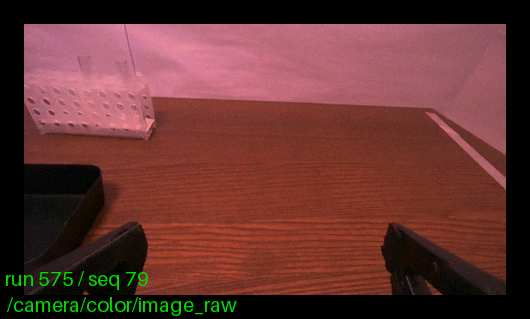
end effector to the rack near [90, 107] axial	29 centimetres
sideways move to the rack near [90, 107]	30 centimetres to the left
